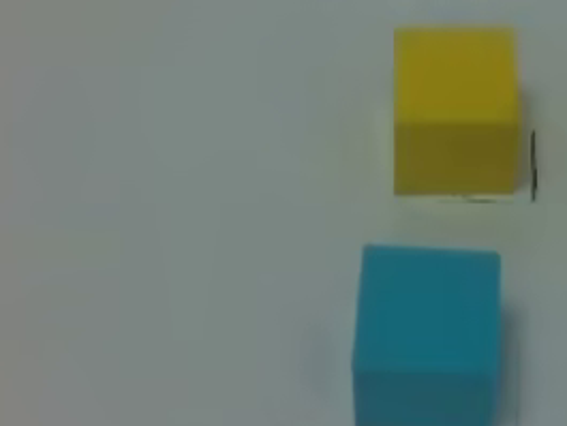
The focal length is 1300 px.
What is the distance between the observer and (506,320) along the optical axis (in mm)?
412

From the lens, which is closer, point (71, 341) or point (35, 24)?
point (71, 341)

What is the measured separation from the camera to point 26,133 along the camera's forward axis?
1.533ft

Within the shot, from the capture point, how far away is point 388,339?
1.199 feet

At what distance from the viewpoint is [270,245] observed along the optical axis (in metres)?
0.434

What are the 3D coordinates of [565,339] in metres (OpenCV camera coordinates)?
(0.089, 0.040, 0.406)

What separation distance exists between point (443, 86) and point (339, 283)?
0.072 meters

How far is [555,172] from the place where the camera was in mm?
446

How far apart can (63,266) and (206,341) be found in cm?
5.6

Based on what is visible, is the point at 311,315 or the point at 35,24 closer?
the point at 311,315

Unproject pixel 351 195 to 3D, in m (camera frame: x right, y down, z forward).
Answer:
(0.023, -0.006, 0.444)

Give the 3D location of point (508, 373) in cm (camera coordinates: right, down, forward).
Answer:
(6.9, 5.0, 40.0)

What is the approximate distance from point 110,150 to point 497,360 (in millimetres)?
168

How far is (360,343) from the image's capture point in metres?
0.366

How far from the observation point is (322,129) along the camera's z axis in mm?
463

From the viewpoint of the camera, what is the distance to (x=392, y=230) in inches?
17.12

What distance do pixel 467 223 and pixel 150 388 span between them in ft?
0.385

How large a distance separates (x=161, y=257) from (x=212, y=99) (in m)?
0.070

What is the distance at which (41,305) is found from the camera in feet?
1.392

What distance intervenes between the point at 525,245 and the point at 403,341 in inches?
3.26

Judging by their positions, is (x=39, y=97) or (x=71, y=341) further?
(x=39, y=97)
